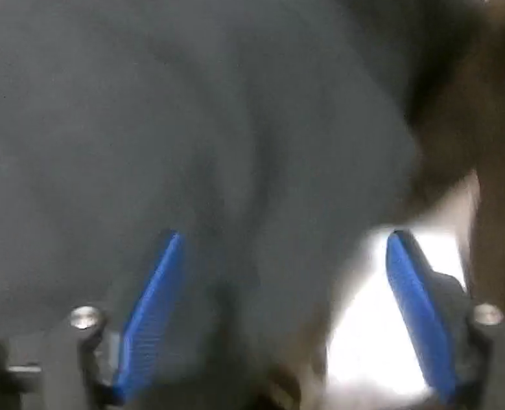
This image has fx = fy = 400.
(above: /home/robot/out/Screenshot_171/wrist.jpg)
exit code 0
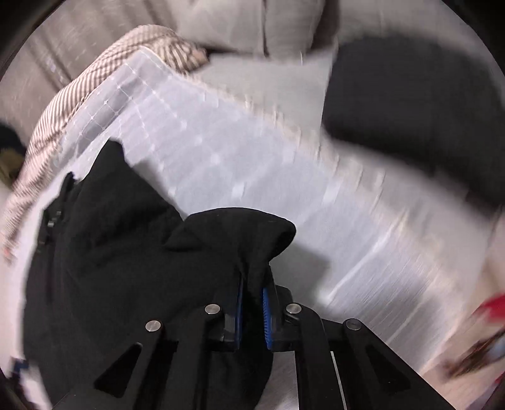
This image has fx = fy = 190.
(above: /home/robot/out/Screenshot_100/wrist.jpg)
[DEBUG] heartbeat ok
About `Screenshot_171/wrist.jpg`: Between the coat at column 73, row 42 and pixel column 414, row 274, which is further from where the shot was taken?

Checking pixel column 414, row 274 against the coat at column 73, row 42, the farther from the camera turns out to be the coat at column 73, row 42.

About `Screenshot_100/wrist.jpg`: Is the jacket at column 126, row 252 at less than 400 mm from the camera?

yes

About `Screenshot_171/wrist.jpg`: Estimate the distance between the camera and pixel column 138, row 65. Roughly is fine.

Seen from the camera, pixel column 138, row 65 lies at a depth of 178 mm.

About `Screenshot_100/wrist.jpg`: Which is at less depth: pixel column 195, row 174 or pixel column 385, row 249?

In the depth comparison of pixel column 195, row 174 and pixel column 385, row 249, the closer one is pixel column 385, row 249.

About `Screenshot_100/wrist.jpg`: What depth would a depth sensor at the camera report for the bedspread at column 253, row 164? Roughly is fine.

From the lens, the bedspread at column 253, row 164 is about 194 mm away.

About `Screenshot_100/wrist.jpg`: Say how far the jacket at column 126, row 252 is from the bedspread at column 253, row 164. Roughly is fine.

The Euclidean distance from the jacket at column 126, row 252 to the bedspread at column 253, row 164 measures 163 mm.

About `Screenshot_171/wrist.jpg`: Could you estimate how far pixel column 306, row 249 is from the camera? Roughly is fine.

Judging by eye, pixel column 306, row 249 is 181 mm from the camera.

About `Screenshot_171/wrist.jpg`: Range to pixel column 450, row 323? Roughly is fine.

Pixel column 450, row 323 is at a depth of 80 mm.

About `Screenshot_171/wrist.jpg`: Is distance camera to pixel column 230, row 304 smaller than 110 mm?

no

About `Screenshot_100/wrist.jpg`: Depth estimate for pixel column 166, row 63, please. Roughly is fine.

Looking through the camera, pixel column 166, row 63 is about 380 mm away.

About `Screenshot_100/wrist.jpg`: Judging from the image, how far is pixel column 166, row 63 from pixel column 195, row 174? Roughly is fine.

The distance separating pixel column 166, row 63 and pixel column 195, row 174 is roughly 470 mm.

